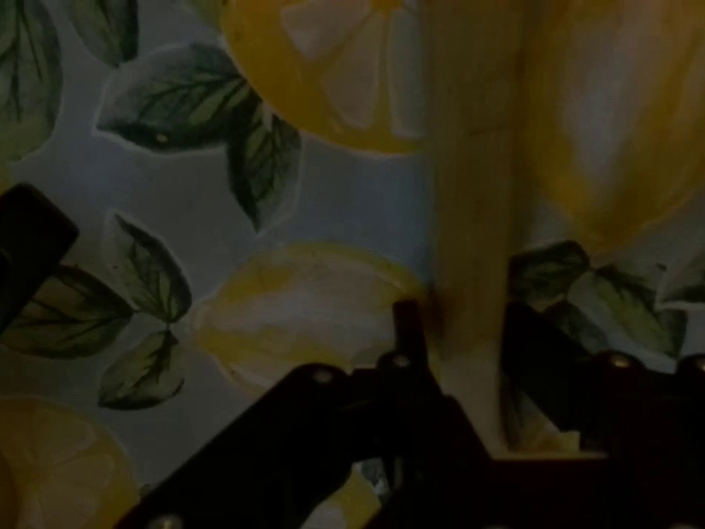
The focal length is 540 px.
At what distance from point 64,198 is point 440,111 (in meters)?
0.115

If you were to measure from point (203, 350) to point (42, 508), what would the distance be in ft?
0.357

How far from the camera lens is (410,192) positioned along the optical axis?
155mm

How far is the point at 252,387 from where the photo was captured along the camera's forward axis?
188 mm

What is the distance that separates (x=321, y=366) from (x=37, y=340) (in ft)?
0.399

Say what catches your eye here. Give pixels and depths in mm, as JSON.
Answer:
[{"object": "lemon-printed tablecloth", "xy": [360, 198], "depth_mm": 157}, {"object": "pale wooden spoon", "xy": [473, 184], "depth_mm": 148}]

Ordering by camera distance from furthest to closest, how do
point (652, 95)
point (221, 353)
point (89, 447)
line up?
point (89, 447), point (221, 353), point (652, 95)

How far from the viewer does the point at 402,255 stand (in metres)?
0.163

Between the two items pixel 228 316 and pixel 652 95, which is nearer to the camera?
pixel 652 95

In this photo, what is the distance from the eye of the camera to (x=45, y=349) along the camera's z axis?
0.625 ft

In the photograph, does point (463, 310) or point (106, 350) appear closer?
point (463, 310)

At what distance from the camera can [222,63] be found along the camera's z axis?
0.479 feet

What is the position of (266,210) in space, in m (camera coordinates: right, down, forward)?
(-0.025, -0.016, 0.161)

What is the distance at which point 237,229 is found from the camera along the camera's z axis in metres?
0.165

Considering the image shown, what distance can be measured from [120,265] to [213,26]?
0.080m

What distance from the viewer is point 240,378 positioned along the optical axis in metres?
0.187

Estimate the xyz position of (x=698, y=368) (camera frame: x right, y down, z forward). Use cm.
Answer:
(7.6, 2.3, 11.6)

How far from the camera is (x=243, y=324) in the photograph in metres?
0.178
